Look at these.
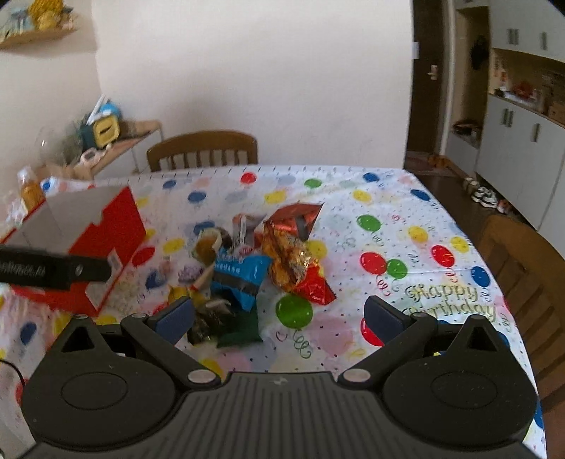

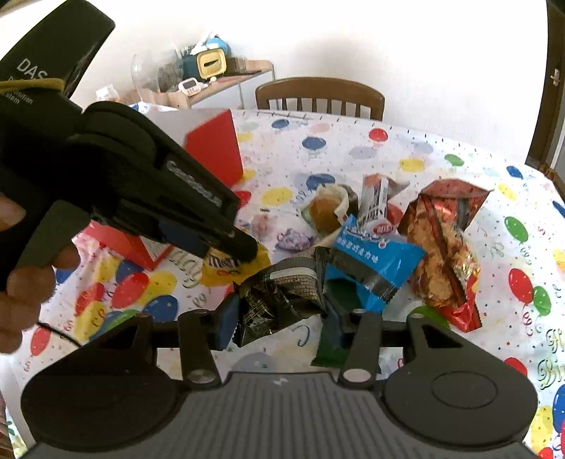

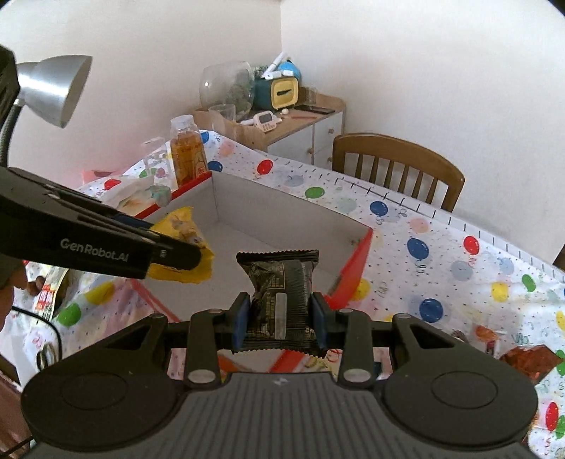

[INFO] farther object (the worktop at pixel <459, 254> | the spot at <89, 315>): The worktop at pixel <459, 254>.
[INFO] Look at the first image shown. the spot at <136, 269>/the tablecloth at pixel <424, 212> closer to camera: The spot at <136, 269>.
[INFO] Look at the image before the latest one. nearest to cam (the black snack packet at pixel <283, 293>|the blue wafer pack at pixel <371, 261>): The black snack packet.
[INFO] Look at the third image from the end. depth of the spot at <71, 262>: 13 cm.
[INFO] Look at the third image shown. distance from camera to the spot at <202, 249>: 17 cm.
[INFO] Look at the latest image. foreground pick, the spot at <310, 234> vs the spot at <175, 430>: The spot at <175, 430>.
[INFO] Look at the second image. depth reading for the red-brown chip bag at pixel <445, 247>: 16 cm.
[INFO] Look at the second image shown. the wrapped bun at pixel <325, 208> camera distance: 27 cm.
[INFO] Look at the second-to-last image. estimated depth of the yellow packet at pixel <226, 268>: 18 cm.
